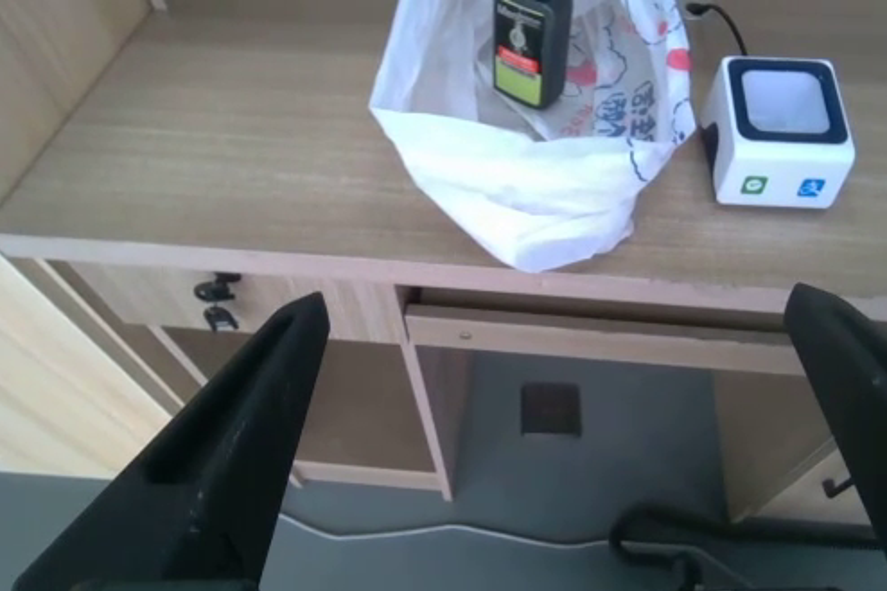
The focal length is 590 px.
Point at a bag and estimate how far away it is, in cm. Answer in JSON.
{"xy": [537, 176], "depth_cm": 39.1}
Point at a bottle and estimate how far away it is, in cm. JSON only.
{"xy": [521, 74], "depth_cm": 50.3}
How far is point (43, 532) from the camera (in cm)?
100.9
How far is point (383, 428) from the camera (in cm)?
97.2
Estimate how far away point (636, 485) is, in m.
1.034
